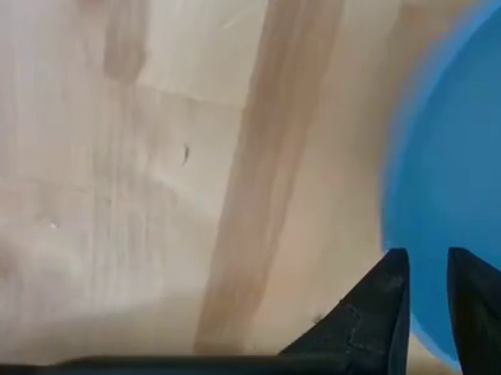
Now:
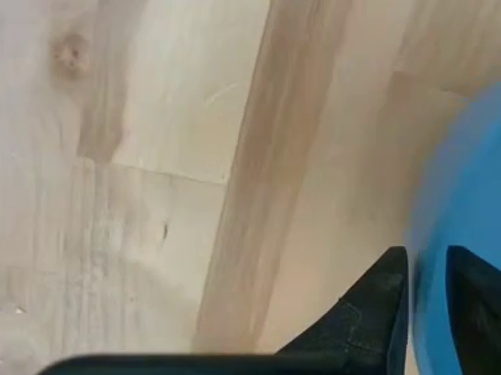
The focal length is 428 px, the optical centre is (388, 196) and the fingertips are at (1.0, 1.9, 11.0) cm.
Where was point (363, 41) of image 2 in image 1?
out of view
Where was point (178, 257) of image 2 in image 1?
[198, 178]
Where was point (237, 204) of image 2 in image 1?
[253, 128]
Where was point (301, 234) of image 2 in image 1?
[314, 160]
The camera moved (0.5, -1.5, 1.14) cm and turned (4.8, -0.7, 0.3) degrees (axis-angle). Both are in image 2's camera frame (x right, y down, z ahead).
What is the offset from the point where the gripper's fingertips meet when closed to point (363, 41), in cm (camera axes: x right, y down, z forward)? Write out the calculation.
Match in image 1: out of view, so can't triangulate
Depth by eye ≈ 15.1 cm
Right of the camera = (x − centre x) × depth / focal length = (363 − 388) × 15.1 / 428 = -0.9 cm
Down from the camera = (y − centre y) × depth / focal length = (41 − 196) × 15.1 / 428 = -5.5 cm
From the fingertips = (right, down, depth) − fingertips = (-0.9, -5.5, 15.1) − (1.0, 1.9, 11.0) = (-1.9, -7.4, 4.1) cm
Between the fingers? no
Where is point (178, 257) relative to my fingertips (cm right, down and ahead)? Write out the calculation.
Match in image 1: (198, 178)
Lens distortion: small
Corrected for the turn = (198, 178) rotated by (-4.8, 0.7, -0.3) degrees = (204, 215)
Disparity in y = 215 − 257 = -42 px
Pixels from centre = 215 − 196 = 19 px
Depth = (focal length × move down − pixels from centre × move ahead) / disparity = (428 × (-1.5) − 19 × 1.14) / (-42) = (-642 − 21.66) / (-42) = -663.66 / (-42) = 15.8 cm
Right of the camera = (x − centre x) × depth / focal length = (178 − 388) × 15.8 / 428 = -7.8 cm
Down from the camera = (y − centre y) × depth / focal length = (257 − 196) × 15.8 / 428 = 2.3 cm
From the fingertips = (right, down, depth) − fingertips = (-7.8, 2.3, 15.8) − (1.0, 1.9, 11.0) = (-8.8, 0.4, 4.8) cm
Between the fingers? no
